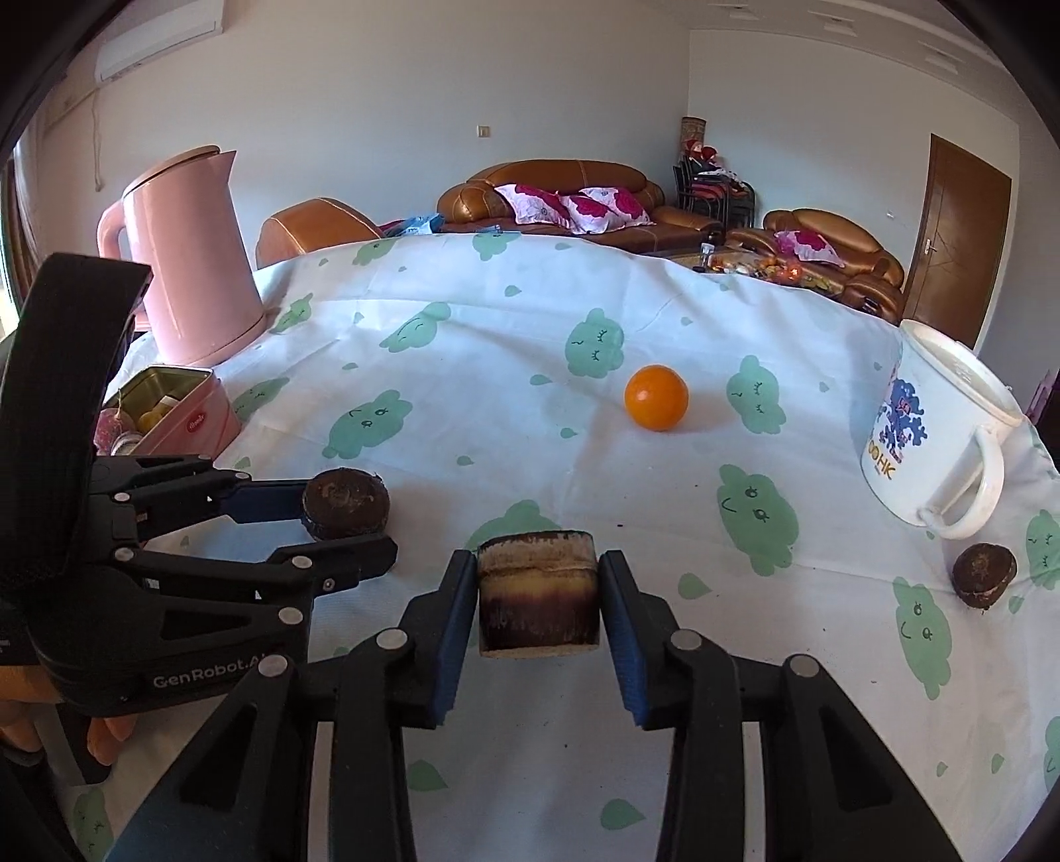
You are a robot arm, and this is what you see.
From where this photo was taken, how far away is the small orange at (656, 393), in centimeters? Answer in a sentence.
The camera sees the small orange at (656, 393) at a depth of 21.1 centimeters.
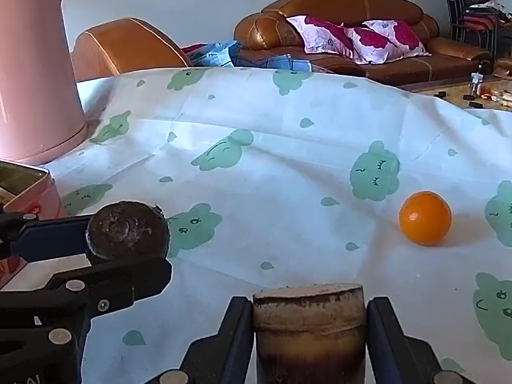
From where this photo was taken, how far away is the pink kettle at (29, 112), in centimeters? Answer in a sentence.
The camera sees the pink kettle at (29, 112) at a depth of 33.5 centimeters.
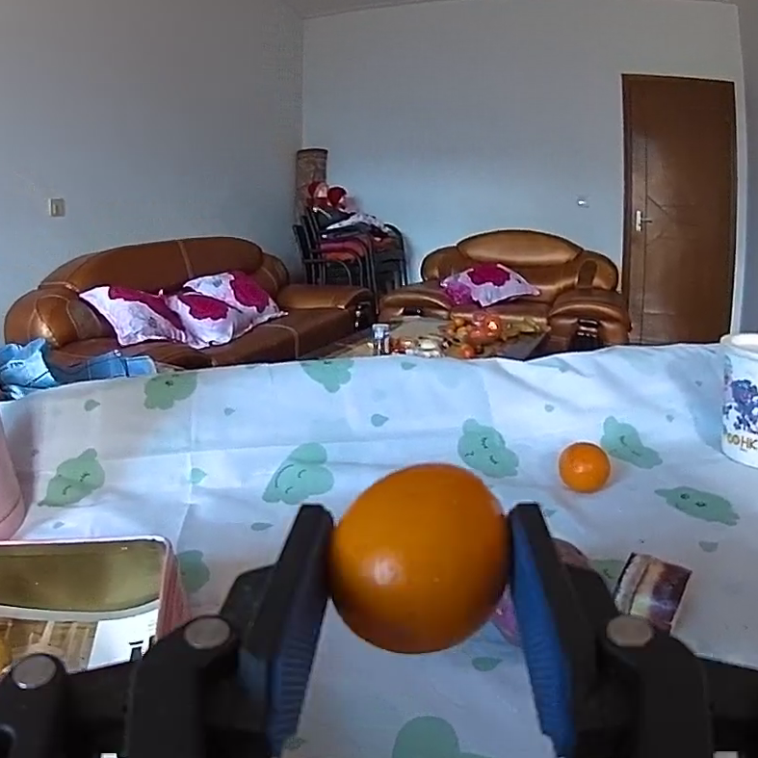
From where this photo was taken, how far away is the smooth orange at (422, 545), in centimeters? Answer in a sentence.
The camera sees the smooth orange at (422, 545) at a depth of 10.1 centimeters.
